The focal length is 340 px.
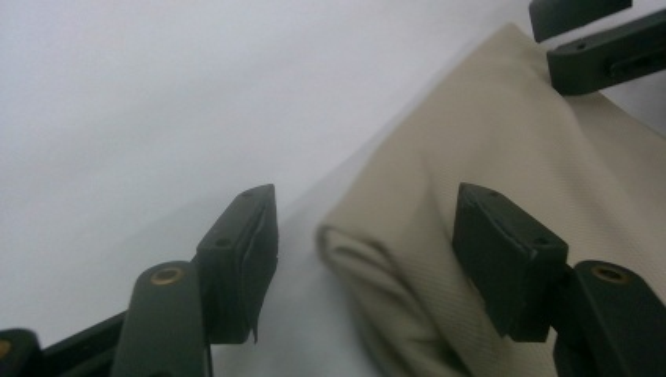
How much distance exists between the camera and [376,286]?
3.75 inches

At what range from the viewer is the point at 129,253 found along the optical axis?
10.9 centimetres

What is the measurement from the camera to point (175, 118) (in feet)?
0.433

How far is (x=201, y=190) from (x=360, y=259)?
0.207ft

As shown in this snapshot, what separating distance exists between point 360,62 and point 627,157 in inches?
5.12

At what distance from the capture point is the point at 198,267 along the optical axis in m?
0.066

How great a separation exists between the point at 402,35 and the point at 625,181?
12.0cm

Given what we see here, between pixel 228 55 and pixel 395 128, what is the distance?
0.079 meters

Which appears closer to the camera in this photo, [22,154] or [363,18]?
[22,154]

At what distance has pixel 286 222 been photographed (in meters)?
0.121

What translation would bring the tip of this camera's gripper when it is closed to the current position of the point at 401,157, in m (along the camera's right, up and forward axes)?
(0.015, 0.019, 0.011)

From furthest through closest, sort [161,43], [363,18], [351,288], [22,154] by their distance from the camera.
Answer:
[363,18] > [161,43] > [22,154] > [351,288]

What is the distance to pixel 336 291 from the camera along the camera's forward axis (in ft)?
0.340

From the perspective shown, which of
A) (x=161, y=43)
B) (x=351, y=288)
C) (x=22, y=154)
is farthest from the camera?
(x=161, y=43)

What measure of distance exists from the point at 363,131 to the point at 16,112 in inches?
5.15

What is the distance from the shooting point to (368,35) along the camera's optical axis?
16.8cm

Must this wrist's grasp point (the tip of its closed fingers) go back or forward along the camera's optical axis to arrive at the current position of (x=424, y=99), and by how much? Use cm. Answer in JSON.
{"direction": "forward", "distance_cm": 3.9}

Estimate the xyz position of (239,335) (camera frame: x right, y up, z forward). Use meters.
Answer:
(-0.019, -0.030, 0.070)

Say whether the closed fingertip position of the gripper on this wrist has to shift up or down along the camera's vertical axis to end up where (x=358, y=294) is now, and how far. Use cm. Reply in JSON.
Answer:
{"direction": "down", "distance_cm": 2.2}

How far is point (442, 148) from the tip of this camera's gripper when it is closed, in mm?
43

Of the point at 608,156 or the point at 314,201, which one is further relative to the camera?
the point at 608,156

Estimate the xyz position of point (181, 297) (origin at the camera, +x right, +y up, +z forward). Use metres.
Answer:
(-0.026, -0.018, 0.058)

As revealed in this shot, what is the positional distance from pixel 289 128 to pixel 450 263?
3.14 inches

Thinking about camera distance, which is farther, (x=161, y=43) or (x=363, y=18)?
(x=363, y=18)

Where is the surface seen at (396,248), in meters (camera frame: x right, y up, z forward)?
(0.018, -0.017, 0.097)

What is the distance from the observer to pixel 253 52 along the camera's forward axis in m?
0.152

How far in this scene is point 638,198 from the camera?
0.138m
